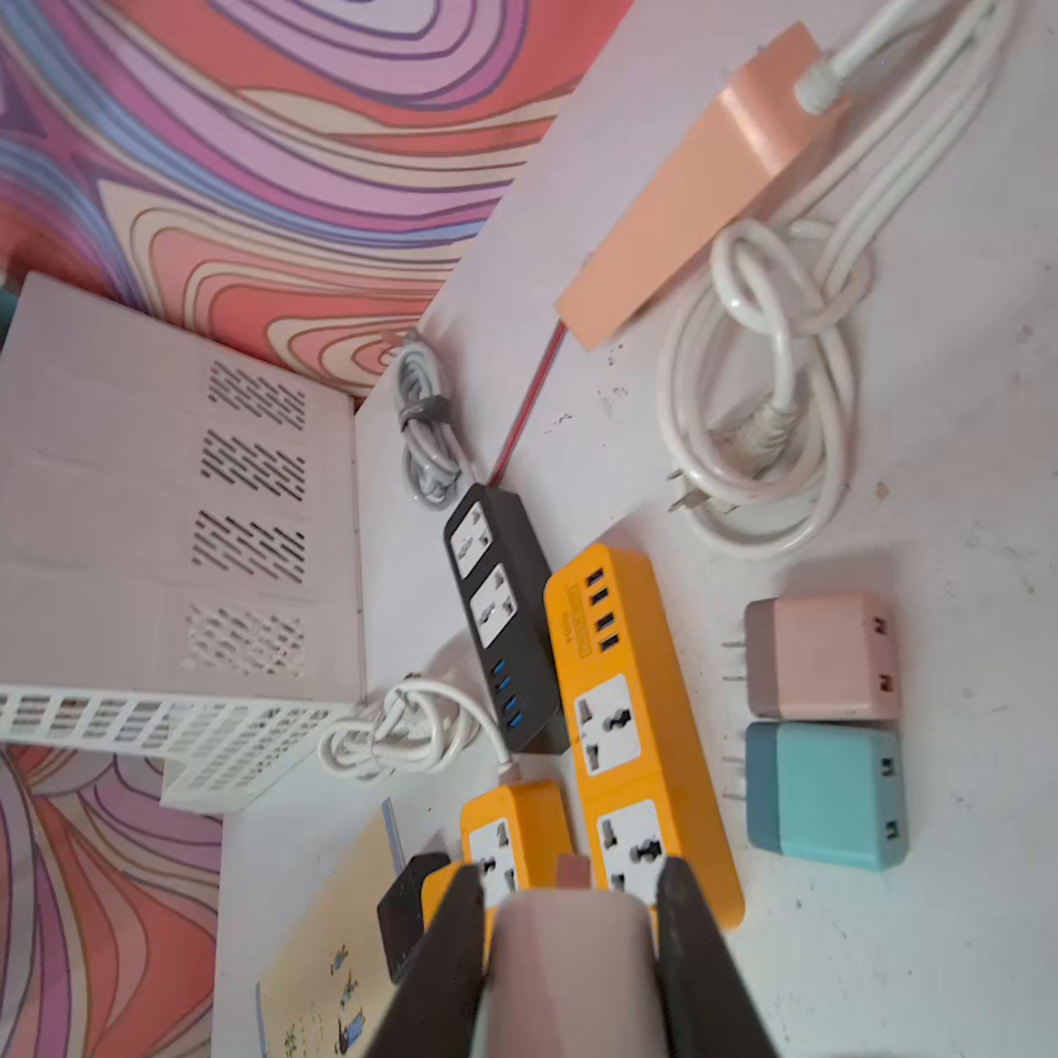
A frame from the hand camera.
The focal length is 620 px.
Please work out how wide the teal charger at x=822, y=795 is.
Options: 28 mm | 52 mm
52 mm
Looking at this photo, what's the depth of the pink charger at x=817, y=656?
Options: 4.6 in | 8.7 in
8.7 in
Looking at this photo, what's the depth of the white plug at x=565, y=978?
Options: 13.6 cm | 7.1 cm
7.1 cm
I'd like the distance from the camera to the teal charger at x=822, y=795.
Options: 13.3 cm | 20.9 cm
20.9 cm
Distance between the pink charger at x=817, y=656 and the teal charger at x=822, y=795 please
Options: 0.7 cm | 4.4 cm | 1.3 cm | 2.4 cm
4.4 cm
